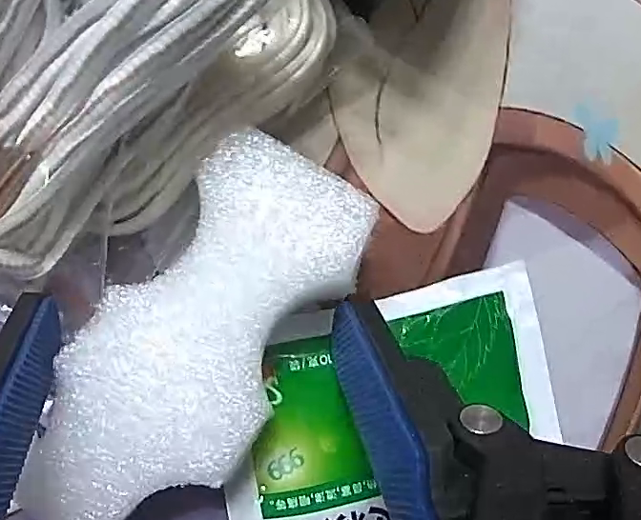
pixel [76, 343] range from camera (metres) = 0.110
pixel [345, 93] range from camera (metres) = 0.154
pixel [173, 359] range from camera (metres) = 0.111
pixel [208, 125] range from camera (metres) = 0.125
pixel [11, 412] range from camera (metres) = 0.081
